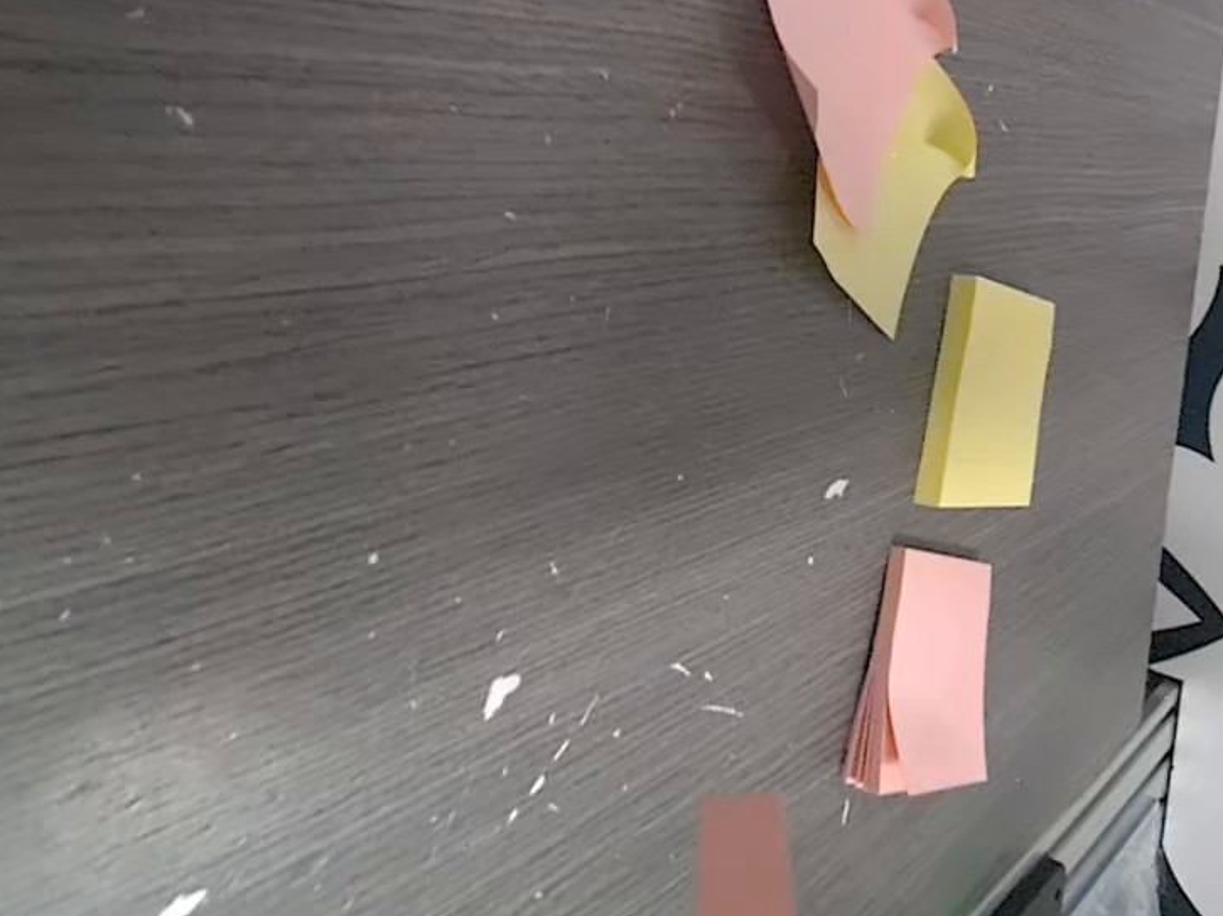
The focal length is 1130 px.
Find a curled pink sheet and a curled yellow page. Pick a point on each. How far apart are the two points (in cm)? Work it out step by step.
Curled pink sheet: pixel (866, 26), depth ≈ 30.1 cm
Curled yellow page: pixel (866, 250), depth ≈ 33.7 cm
Offset across the image ≈ 5.3 cm
Depth offset = 33.7 - 30.1 = 3.6 cm
Straight-line distance = √(offset across the image² + depth offset²) = √(5.3² + 3.6²) = 6.4 cm
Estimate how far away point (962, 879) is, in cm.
49.2
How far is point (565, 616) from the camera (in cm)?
25.9
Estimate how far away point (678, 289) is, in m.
0.275
